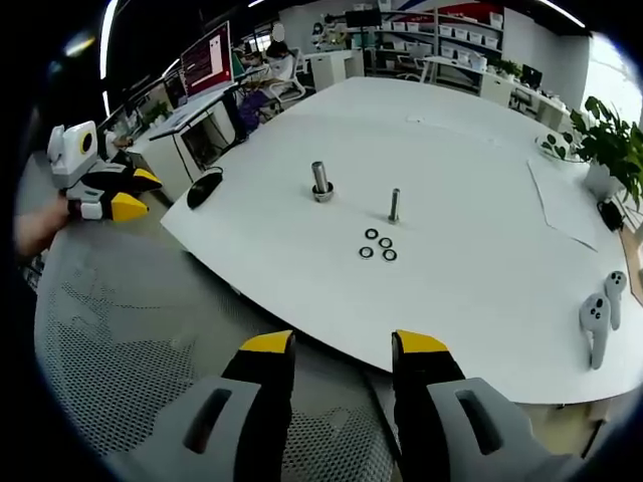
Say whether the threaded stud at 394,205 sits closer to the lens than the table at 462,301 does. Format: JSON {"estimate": false}
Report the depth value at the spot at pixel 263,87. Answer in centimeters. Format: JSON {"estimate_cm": 177.7}
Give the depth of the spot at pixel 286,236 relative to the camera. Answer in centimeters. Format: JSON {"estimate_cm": 32.0}
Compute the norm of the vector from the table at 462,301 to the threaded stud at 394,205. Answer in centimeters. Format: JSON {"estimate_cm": 15.8}
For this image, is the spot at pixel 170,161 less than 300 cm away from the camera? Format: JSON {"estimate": true}
